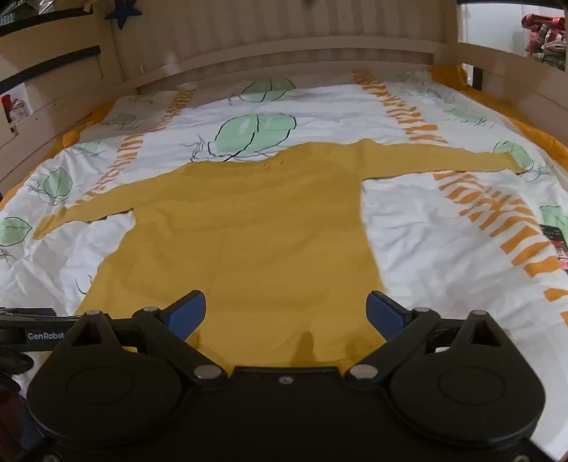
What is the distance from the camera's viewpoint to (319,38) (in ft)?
3.380

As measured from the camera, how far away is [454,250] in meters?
0.255

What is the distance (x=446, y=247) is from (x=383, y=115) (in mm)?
487

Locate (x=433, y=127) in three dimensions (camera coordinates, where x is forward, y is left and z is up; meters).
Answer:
(0.543, -0.361, 0.263)

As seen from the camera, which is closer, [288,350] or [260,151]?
[288,350]

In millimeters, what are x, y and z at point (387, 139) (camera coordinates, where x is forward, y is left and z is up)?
(526, -220, 207)

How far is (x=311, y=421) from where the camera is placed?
4.3cm

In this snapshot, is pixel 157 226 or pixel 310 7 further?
pixel 310 7

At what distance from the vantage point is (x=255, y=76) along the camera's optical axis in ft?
3.707

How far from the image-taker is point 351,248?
297 mm

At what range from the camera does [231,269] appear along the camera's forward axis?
0.306 metres

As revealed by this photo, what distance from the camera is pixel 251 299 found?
0.874ft

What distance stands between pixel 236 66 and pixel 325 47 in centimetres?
46.9

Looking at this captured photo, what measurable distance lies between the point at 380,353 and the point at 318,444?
34 millimetres

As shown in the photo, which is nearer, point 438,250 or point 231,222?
point 438,250

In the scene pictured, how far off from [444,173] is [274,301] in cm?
36.0

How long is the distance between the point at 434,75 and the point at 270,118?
0.907 meters

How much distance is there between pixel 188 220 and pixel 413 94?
2.666 ft

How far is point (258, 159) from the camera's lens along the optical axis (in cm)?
54.6

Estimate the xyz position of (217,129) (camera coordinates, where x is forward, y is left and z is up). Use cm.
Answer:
(71.1, 20.1, 30.2)

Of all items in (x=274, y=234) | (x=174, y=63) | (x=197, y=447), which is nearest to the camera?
(x=197, y=447)

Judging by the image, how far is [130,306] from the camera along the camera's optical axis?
0.280 meters

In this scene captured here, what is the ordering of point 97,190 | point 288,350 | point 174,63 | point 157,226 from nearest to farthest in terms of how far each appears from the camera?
point 288,350
point 157,226
point 97,190
point 174,63
